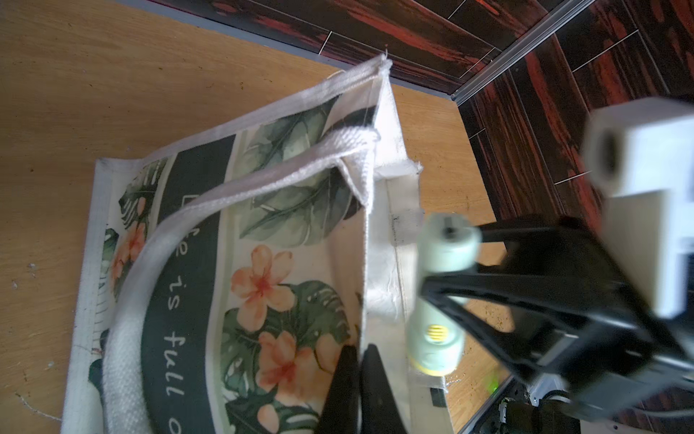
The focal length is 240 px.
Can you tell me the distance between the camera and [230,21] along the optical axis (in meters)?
0.408

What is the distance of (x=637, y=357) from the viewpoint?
4.42 inches

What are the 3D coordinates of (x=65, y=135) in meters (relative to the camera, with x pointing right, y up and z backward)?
(-0.303, 0.082, -0.255)

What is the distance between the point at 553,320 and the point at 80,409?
0.364 m

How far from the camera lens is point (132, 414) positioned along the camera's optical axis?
5.80 inches

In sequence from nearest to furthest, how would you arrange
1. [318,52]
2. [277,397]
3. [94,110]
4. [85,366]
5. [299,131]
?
[277,397], [299,131], [85,366], [94,110], [318,52]

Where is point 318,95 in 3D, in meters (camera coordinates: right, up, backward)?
(-0.019, 0.064, -0.136)

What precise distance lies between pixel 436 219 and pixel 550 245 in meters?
0.077

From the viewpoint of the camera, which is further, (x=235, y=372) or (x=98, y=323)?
(x=98, y=323)

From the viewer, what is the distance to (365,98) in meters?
0.118

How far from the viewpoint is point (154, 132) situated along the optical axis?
0.303 meters

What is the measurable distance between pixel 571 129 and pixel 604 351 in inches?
26.74

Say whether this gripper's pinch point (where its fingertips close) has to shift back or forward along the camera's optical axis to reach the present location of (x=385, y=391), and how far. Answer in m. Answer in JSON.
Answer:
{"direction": "back", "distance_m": 0.024}

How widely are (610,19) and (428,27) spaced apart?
1.272ft

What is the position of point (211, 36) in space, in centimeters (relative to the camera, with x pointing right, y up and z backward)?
(-22.4, 26.9, -38.5)

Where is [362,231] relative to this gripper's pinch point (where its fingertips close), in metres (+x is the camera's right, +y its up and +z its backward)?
(0.004, 0.045, -0.004)

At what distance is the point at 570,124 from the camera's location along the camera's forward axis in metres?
0.592

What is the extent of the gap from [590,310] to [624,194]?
0.171ft

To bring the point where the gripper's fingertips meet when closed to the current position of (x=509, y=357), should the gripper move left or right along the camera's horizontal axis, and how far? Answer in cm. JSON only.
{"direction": "right", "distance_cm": 8.8}

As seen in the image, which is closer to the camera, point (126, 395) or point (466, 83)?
point (126, 395)

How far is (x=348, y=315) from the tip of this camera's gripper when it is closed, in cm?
1.4

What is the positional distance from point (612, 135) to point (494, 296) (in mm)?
91

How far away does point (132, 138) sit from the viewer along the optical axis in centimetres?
28.8

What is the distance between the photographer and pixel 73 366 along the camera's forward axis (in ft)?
0.699

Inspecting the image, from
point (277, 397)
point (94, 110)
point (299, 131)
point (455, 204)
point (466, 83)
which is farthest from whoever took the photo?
point (466, 83)

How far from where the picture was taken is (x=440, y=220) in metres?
0.161

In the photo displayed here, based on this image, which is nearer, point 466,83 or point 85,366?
point 85,366
